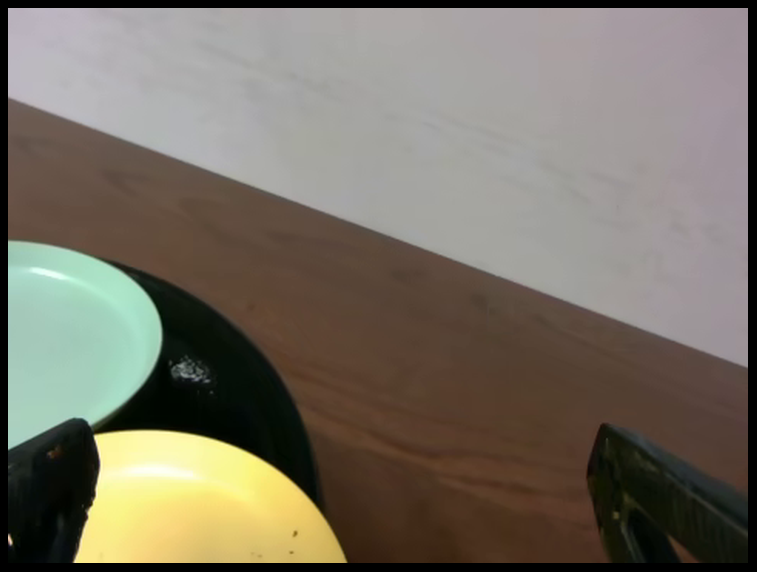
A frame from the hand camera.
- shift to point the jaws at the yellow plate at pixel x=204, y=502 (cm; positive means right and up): -7, -13
